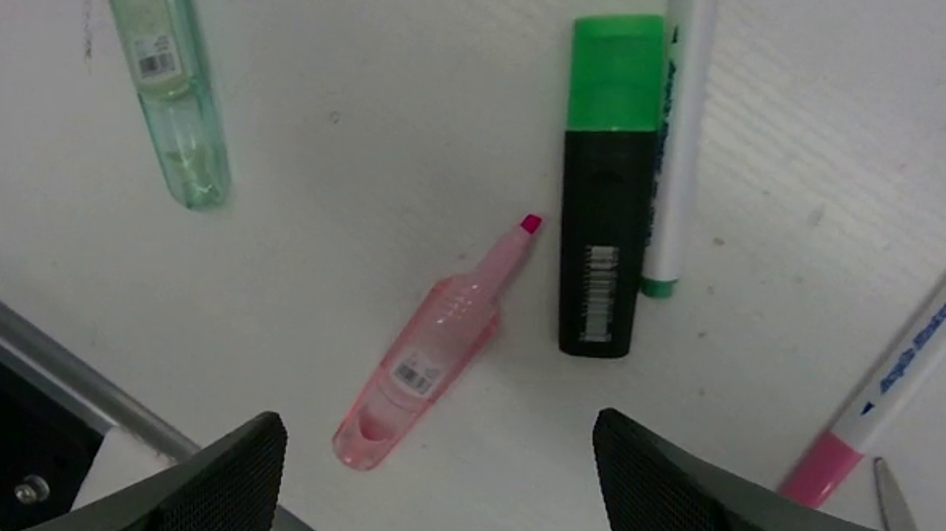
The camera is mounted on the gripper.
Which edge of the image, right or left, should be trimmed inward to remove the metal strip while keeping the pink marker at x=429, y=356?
left
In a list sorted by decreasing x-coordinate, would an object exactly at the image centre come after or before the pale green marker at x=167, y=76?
before
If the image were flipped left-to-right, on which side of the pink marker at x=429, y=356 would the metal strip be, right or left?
right
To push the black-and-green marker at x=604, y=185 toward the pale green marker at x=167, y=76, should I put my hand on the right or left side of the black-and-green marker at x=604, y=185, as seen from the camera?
right
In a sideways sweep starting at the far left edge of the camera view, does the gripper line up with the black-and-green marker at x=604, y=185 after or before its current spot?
after
